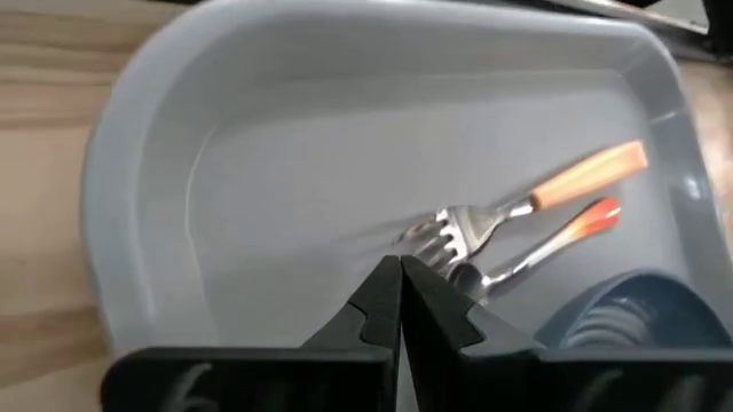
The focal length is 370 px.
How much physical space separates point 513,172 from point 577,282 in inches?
2.85

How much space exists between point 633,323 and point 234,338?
0.205m

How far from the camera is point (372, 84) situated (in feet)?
0.459

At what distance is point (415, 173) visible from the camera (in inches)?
5.73

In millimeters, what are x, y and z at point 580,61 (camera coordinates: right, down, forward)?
(124, -87, 216)

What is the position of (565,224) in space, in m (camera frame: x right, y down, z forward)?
(0.104, 0.008, 0.196)

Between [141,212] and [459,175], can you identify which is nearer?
[141,212]

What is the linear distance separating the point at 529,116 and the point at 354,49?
0.111 meters

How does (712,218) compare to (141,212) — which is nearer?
(141,212)

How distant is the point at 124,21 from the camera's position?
0.099m

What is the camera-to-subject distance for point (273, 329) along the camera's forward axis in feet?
0.356

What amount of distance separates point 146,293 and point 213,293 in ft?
0.068

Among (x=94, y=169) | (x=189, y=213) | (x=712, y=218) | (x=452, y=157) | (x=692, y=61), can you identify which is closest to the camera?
(x=94, y=169)

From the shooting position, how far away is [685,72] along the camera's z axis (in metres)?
0.342

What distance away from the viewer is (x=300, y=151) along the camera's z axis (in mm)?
120

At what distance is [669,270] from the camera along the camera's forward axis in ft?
0.856

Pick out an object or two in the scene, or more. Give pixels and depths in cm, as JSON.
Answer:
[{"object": "fork", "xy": [538, 195], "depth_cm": 17.9}, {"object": "spoon", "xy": [572, 231], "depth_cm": 19.5}]

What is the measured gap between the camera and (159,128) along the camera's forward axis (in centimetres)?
8.5
